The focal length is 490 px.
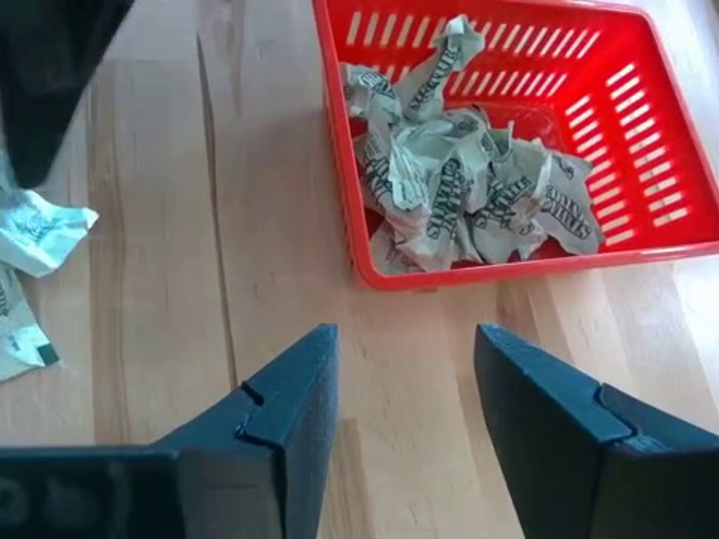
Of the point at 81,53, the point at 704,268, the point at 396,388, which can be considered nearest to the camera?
the point at 81,53

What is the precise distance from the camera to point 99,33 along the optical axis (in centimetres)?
15.7

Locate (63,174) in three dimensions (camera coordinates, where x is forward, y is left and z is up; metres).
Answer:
(0.181, 0.108, 0.035)

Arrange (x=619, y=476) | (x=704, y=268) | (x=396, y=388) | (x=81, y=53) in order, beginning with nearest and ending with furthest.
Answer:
(x=619, y=476)
(x=81, y=53)
(x=396, y=388)
(x=704, y=268)

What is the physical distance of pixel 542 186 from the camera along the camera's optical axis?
0.598 ft

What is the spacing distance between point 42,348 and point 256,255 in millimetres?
77

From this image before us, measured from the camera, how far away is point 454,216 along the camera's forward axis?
0.19m

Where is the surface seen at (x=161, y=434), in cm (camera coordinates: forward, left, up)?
(16.4, 6.6, -5.5)

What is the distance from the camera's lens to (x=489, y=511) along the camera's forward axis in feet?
0.60

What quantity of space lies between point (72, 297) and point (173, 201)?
0.05 m

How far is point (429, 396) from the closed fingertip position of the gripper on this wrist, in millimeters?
90

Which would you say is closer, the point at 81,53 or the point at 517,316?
the point at 81,53

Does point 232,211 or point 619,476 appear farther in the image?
point 232,211

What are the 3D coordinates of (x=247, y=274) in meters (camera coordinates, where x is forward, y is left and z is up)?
(0.187, 0.042, -0.002)

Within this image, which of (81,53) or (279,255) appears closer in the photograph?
(81,53)

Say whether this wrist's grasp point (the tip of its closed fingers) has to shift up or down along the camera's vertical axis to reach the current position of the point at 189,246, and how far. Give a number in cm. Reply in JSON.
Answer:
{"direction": "up", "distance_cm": 2.7}

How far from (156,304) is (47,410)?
4.7cm

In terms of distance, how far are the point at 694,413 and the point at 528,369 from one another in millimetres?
198

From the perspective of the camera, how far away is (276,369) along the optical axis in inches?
3.26

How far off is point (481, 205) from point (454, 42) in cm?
6.3

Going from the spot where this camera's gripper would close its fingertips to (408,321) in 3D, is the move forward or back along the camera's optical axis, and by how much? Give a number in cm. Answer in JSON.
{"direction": "forward", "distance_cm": 9.0}

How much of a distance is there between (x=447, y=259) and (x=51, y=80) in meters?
0.14

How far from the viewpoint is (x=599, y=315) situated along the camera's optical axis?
224mm

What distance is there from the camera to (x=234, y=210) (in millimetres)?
193

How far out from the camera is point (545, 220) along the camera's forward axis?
0.694 feet

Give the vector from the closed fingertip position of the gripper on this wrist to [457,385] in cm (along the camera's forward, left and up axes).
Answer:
(8.7, -2.6, -2.9)

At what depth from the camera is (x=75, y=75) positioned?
0.507ft
